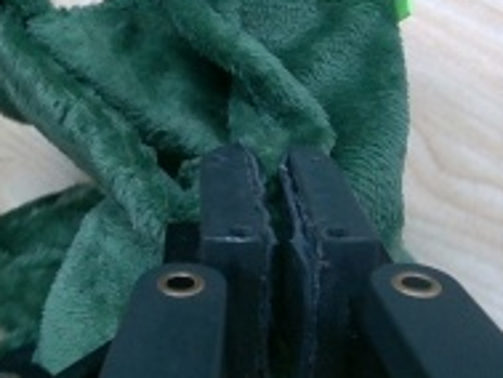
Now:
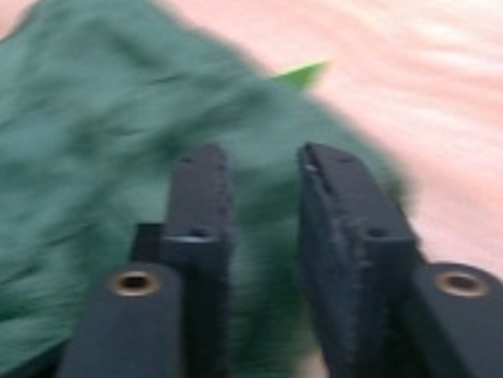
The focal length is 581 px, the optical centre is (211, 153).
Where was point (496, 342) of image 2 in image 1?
on the gripper
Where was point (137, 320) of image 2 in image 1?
on the gripper
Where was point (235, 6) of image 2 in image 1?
hidden
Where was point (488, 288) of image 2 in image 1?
on the gripper
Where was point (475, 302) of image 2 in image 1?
on the gripper
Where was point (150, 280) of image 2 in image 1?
on the gripper
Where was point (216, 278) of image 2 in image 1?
on the gripper
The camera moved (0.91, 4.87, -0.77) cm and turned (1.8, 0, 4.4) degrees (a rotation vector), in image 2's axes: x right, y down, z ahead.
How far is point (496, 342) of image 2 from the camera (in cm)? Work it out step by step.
In image 1: it moves with the camera, so can't triangulate
Estimated depth ~ 5.7 cm
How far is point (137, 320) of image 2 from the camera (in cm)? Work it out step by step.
In image 1: it moves with the camera, so can't triangulate
Estimated depth ~ 6.1 cm
